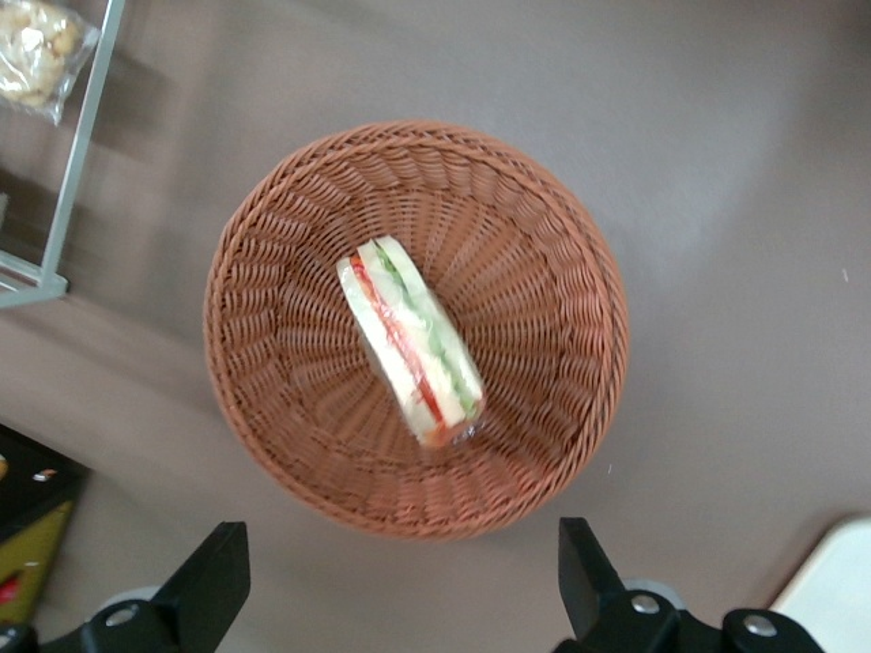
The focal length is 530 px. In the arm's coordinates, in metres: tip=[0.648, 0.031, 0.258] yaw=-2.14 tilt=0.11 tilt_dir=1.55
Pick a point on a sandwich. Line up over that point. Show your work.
Sandwich: at (411, 342)
Going straight down, the gripper lands at: (440, 369)
Gap right in the picture ≈ -0.019 m
Gap up in the picture ≈ 0.013 m
Picture right, in the arm's axes = (cos(yaw), sin(yaw)) = (cos(-2.14), sin(-2.14)) = (-0.539, -0.842)
Picture up, in the arm's axes = (-sin(yaw), cos(yaw)) = (0.842, -0.539)
Move = gap right × picture right + gap up × picture up = -0.019 × (-0.539, -0.842) + 0.013 × (0.842, -0.539) = (0.021, 0.009) m
Goal = tip + move = (0.648, 0.031) + (0.021, 0.009) = (0.669, 0.040) m
Distance to move = √(0.021² + 0.009²) = 0.023 m
Already lined up (within 0.02 m)? 0.023 ≥ 0.02, so no
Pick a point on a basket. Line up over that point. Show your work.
Basket: at (274, 245)
Going straight down, the gripper lands at: (440, 369)
Gap right in the picture ≈ -0.129 m
Gap up in the picture ≈ 0.067 m
Picture right, in the arm's axes = (cos(yaw), sin(yaw)) = (cos(-2.14), sin(-2.14)) = (-0.539, -0.842)
Picture up, in the arm's axes = (-sin(yaw), cos(yaw)) = (0.842, -0.539)
Move = gap right × picture right + gap up × picture up = -0.129 × (-0.539, -0.842) + 0.067 × (0.842, -0.539) = (0.126, 0.073) m
Goal = tip + move = (0.648, 0.031) + (0.126, 0.073) = (0.774, 0.104) m
Distance to move = √(0.126² + 0.073²) = 0.146 m
Already lined up (within 0.02 m)? 0.146 ≥ 0.02, so no
